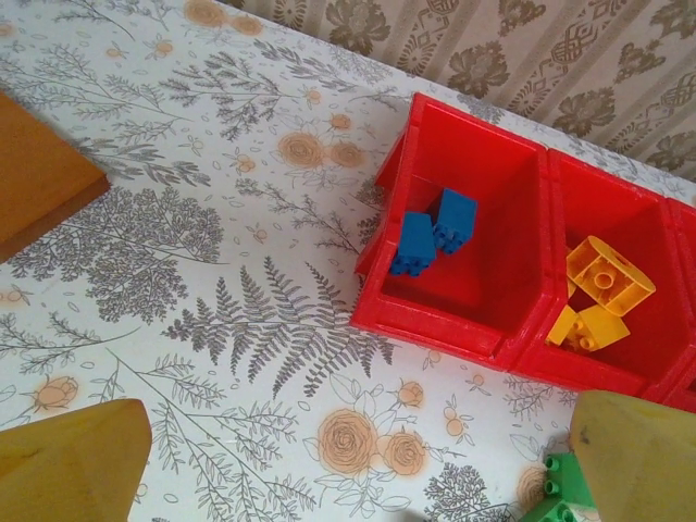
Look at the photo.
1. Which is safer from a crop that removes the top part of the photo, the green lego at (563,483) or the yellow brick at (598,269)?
the green lego
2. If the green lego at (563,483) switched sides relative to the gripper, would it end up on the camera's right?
no
